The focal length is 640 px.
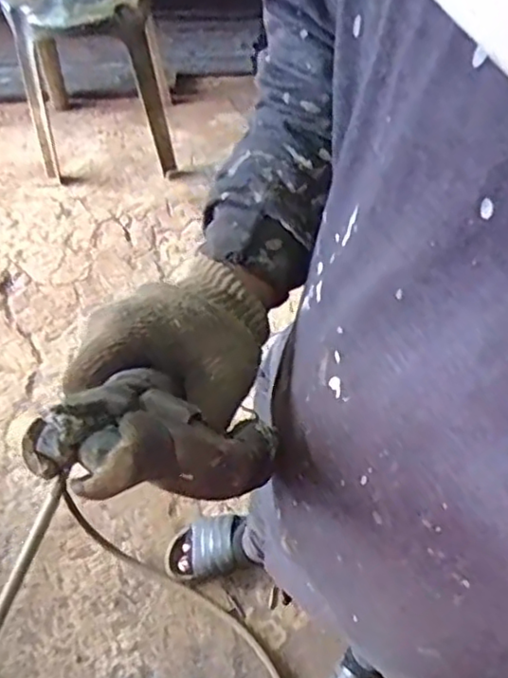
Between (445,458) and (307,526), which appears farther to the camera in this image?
(307,526)

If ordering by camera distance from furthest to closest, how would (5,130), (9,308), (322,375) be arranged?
(5,130)
(9,308)
(322,375)

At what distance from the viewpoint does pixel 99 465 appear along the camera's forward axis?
0.201 meters

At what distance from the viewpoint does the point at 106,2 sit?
1406 millimetres

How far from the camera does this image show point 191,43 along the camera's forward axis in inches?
79.21

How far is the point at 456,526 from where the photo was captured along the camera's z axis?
0.237m

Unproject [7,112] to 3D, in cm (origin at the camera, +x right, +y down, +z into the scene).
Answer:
(-68.4, -63.0, 184.3)

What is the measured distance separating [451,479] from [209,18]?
6.846 feet

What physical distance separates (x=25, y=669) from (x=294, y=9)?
44.98 inches

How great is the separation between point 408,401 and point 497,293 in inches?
2.24

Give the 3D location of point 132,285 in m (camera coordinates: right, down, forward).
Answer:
(-0.288, -0.126, 1.558)

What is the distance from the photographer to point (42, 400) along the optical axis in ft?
4.630

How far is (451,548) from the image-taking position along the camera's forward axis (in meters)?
0.243

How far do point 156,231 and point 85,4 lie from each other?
511 millimetres

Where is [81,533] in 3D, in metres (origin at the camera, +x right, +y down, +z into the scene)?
(-0.325, 0.370, 1.242)

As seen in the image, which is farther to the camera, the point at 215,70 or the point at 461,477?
the point at 215,70

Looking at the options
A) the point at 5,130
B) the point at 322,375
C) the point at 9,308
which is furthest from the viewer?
the point at 5,130

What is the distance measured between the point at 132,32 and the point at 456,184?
1.427 m

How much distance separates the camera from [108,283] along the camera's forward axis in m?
1.534

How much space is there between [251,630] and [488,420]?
1054mm

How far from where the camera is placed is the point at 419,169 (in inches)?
8.69

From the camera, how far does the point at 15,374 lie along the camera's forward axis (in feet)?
4.651
